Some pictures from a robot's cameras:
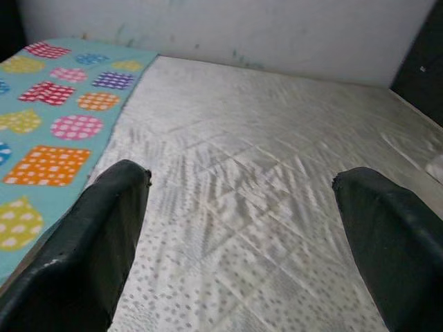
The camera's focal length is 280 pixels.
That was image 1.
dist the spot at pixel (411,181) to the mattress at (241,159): 500 mm
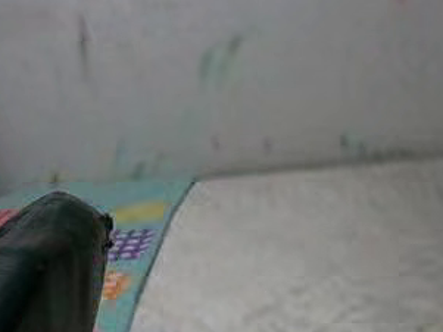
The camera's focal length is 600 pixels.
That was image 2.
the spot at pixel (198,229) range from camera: 1102 mm
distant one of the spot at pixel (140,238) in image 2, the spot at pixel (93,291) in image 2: The spot at pixel (140,238) in image 2
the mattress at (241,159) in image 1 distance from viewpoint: 758 mm
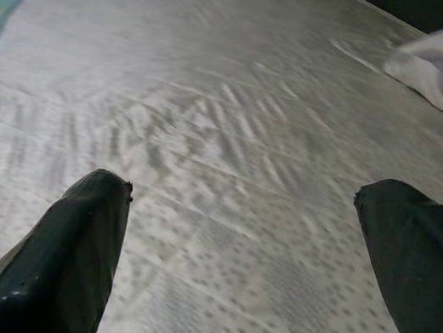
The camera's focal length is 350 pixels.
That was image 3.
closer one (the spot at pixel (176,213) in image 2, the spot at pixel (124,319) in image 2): The spot at pixel (124,319) in image 2
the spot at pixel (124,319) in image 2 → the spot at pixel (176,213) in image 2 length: 410 mm
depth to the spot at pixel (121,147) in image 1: 720 mm
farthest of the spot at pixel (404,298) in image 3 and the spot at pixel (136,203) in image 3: The spot at pixel (136,203) in image 3
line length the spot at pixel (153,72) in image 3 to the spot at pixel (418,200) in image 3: 789 mm
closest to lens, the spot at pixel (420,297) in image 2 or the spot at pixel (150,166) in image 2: The spot at pixel (420,297) in image 2
